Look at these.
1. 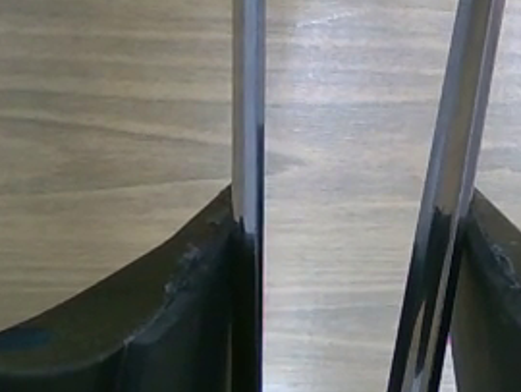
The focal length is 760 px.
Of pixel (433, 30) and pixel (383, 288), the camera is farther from pixel (383, 288).
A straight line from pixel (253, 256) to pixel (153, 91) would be 13 cm long.
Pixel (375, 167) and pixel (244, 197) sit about 14 cm from each other.
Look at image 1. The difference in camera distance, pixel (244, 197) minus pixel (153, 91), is -12 cm.
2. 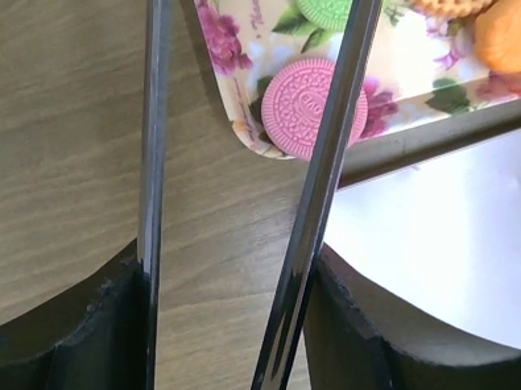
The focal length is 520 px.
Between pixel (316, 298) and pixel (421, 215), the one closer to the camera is pixel (316, 298).
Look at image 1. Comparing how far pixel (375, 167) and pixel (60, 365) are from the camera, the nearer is pixel (60, 365).
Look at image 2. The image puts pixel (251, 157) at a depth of 24 cm.
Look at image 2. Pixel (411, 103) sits 23 cm from the camera.
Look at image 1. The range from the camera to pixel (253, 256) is 13 cm.
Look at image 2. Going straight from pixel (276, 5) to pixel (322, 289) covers 15 cm.
